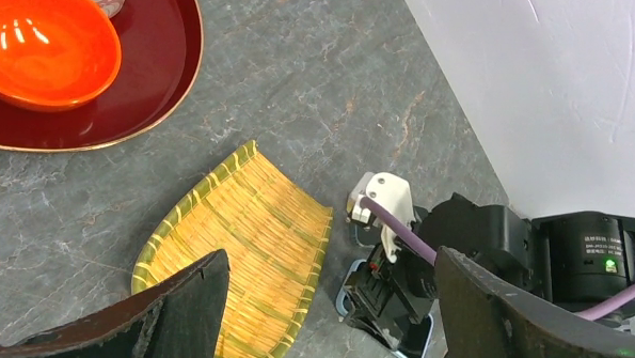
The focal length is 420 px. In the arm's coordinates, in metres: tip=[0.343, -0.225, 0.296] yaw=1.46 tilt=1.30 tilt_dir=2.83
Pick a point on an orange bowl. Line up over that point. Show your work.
Orange bowl: pixel (53, 42)
Going straight down, the gripper lands at: (148, 317)
Gap right in the image ≈ -0.115 m
Gap up in the image ≈ 0.210 m
Image right, in the arm's axes = (cos(yaw), sin(yaw)) = (cos(1.46), sin(1.46)) = (0.111, 0.994)
Image up, in the arm's axes = (-sin(yaw), cos(yaw)) = (-0.994, 0.111)
Move = gap right * image right + gap up * image up = -0.115 * (0.111, 0.994) + 0.210 * (-0.994, 0.111) = (-0.222, -0.091) m
New position = tip + move = (0.343, -0.225) + (-0.222, -0.091) = (0.121, -0.316) m
Distance to move = sqrt((-0.222)^2 + (-0.091)^2) = 0.240 m
Lined up to begin with (within 0.02 m)? 0.240 >= 0.02, so no
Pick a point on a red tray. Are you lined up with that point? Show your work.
Red tray: pixel (157, 22)
Going straight down, the gripper lands at: (148, 317)
Gap right in the image ≈ -0.038 m (measured parallel to the ground, though from here the point appears right of the landing spot)
Gap up in the image ≈ 0.296 m
Image right, in the arm's axes = (cos(yaw), sin(yaw)) = (cos(1.46), sin(1.46)) = (0.111, 0.994)
Image up, in the arm's axes = (-sin(yaw), cos(yaw)) = (-0.994, 0.111)
Move = gap right * image right + gap up * image up = -0.038 * (0.111, 0.994) + 0.296 * (-0.994, 0.111) = (-0.298, -0.005) m
New position = tip + move = (0.343, -0.225) + (-0.298, -0.005) = (0.045, -0.230) m
Distance to move = sqrt((-0.298)^2 + (-0.005)^2) = 0.298 m
Lined up (within 0.02 m)? 0.298 >= 0.02, so no
